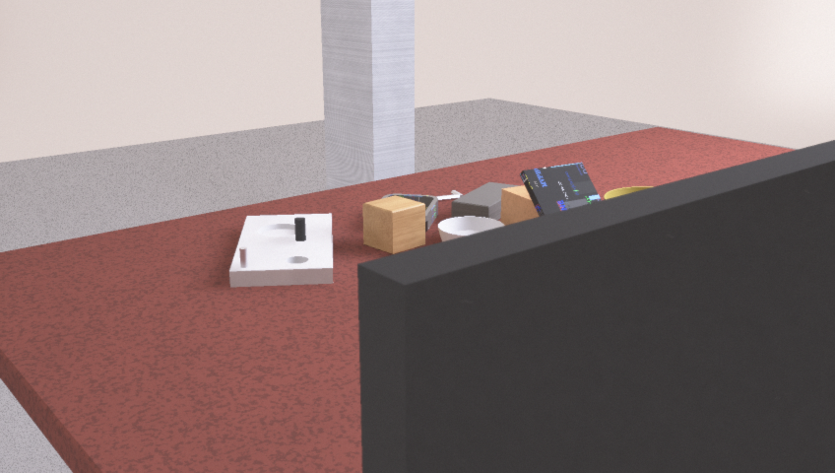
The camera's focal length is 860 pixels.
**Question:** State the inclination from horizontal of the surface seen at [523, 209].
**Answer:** 90°

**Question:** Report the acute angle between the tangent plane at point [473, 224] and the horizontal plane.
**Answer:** 74°

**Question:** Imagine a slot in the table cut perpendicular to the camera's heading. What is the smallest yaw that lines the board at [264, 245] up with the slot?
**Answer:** 84°

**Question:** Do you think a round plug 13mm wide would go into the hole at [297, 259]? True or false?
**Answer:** true

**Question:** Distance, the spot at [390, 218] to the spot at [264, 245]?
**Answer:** 129mm

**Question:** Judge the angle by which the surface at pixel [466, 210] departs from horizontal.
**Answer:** 90°

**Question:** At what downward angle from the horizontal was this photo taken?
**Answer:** 18°

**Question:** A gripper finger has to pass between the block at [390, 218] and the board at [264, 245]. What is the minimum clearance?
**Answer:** 33mm

